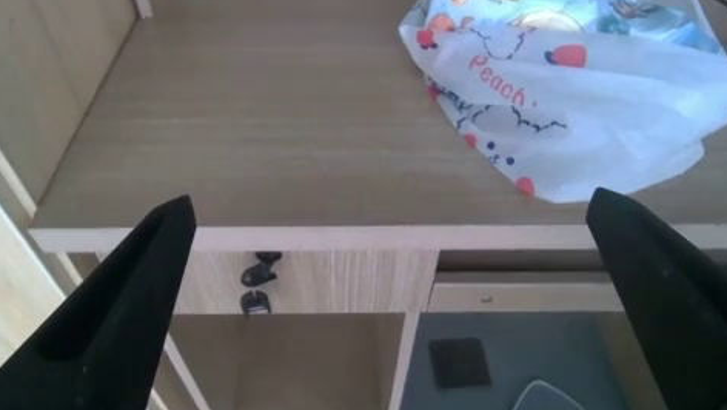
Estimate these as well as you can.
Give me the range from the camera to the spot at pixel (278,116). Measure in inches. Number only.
18.5

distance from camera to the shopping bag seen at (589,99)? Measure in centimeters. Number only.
39.1

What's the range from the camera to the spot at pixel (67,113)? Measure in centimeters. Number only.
42.7

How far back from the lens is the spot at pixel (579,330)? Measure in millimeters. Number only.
1143

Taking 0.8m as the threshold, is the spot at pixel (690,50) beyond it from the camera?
Nope.

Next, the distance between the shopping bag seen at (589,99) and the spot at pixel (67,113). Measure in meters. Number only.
0.421

